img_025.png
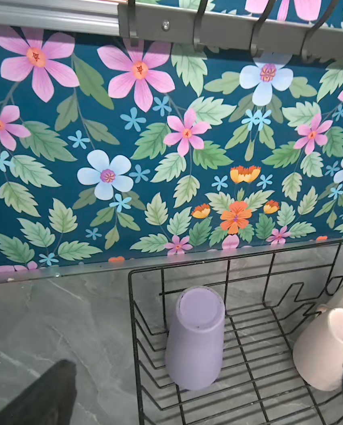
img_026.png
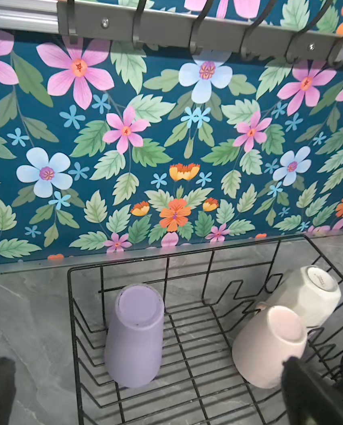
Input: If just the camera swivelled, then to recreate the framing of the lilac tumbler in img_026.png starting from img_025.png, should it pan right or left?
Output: right
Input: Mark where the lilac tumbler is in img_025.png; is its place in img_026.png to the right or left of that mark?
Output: left
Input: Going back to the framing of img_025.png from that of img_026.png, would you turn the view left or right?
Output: left
